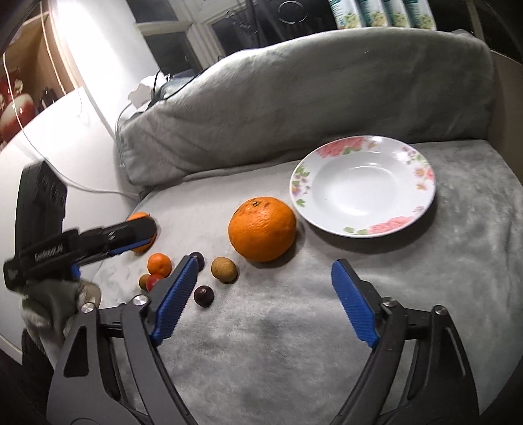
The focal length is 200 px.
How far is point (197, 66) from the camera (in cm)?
84.2
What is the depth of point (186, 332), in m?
0.176
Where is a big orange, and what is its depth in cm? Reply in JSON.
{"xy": [262, 228], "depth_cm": 18.9}
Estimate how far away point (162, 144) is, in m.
0.394
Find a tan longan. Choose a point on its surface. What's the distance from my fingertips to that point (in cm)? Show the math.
Where the fingertips would meet: pixel (264, 261), depth ≈ 12.9 cm
Tan longan: pixel (224, 269), depth ≈ 20.7 cm
Forward = object depth − fingertip depth = 20.7 − 12.9 = 7.8 cm
Right of the fingertips ≈ -4.3 cm
Down from the fingertips ≈ 3.1 cm
Straight-line distance = √(forward² + right² + down²) = √(7.8² + (-4.3)² + 3.1²) = 9.4 cm
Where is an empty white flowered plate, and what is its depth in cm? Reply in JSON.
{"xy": [366, 186], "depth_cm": 23.1}
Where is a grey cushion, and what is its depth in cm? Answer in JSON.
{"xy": [294, 98], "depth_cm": 25.7}
